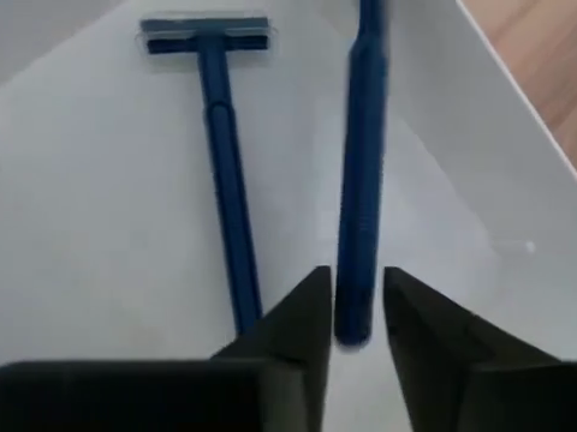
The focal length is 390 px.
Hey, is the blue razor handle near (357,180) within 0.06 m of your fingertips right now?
yes
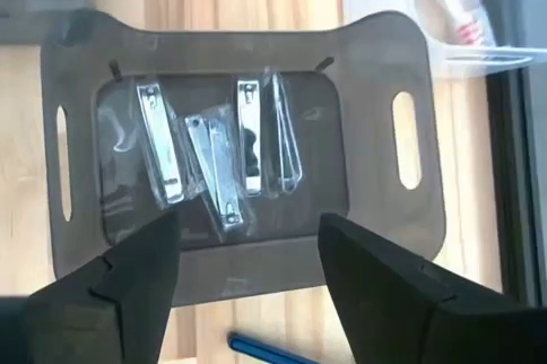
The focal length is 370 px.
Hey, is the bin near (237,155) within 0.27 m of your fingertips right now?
yes
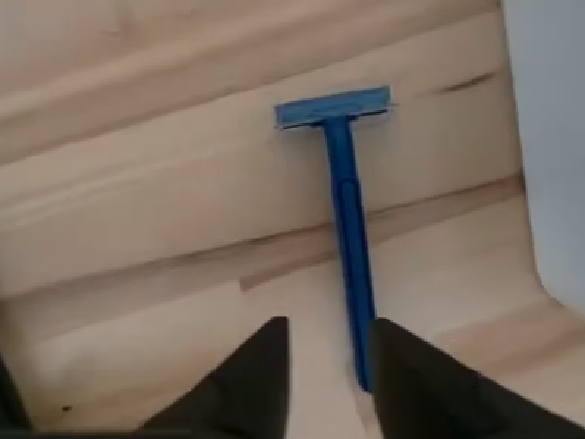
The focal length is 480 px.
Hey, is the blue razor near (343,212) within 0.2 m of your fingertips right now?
yes
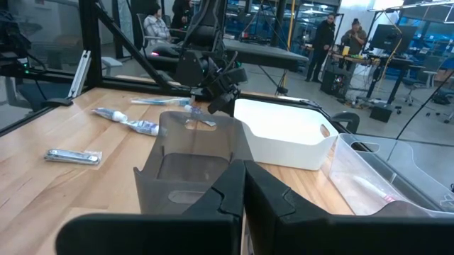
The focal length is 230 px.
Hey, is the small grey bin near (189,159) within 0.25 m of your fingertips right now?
no
